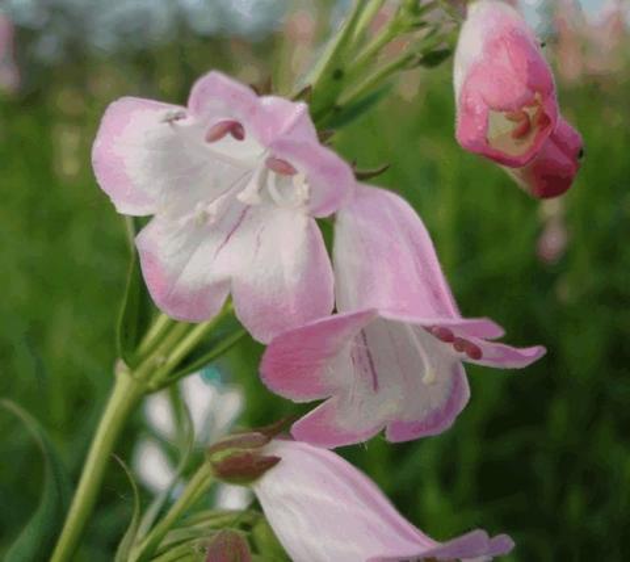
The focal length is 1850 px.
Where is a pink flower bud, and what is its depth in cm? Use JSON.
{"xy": [553, 164], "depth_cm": 19.3}
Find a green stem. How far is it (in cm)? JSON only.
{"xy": [187, 347], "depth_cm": 21.7}
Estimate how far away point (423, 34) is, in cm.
21.6
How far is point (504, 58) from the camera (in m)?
0.192
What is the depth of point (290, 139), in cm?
18.2
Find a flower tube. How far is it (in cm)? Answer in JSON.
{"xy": [385, 336], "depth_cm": 20.4}
